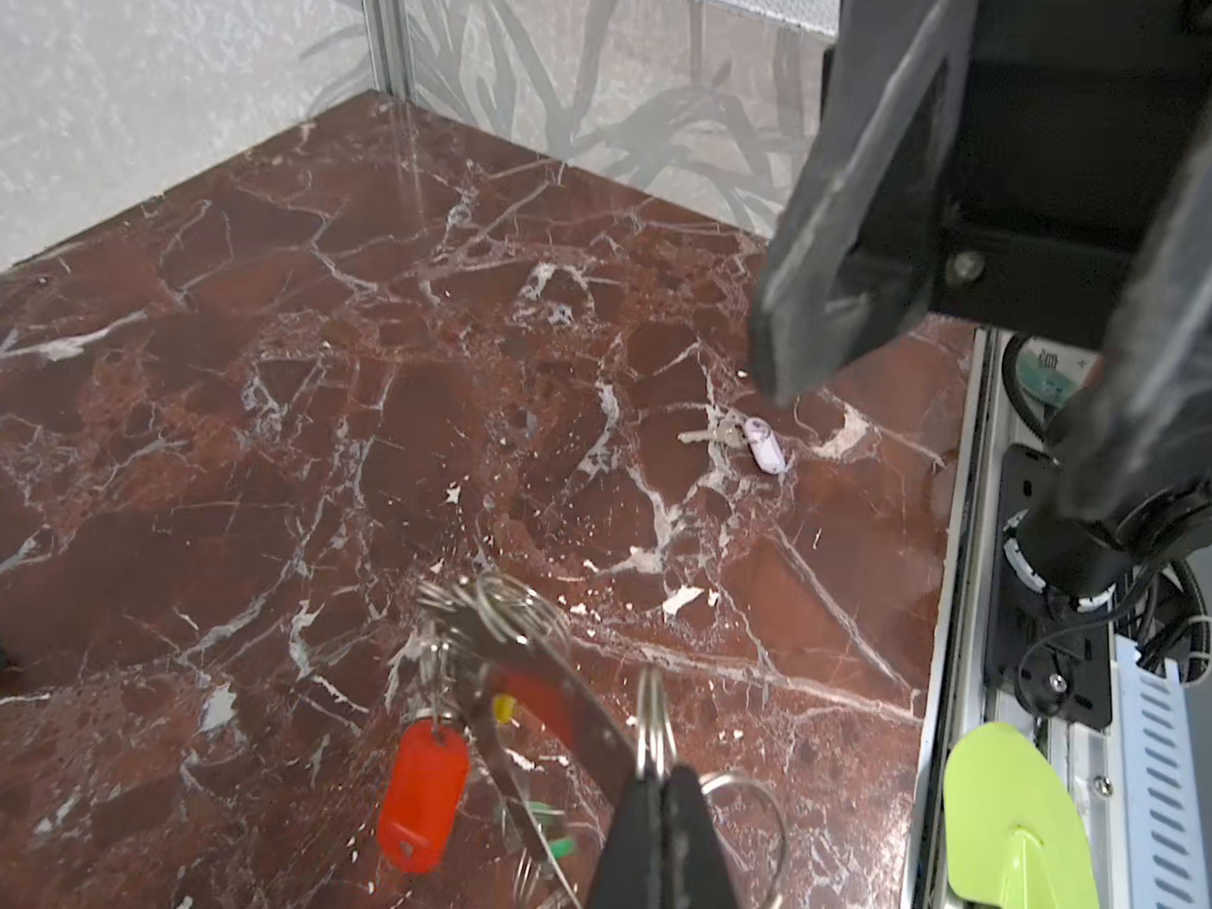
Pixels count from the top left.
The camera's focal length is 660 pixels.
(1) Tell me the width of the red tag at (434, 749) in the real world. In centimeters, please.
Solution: About 3 centimeters
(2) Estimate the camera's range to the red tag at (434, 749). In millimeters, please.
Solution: About 319 millimeters
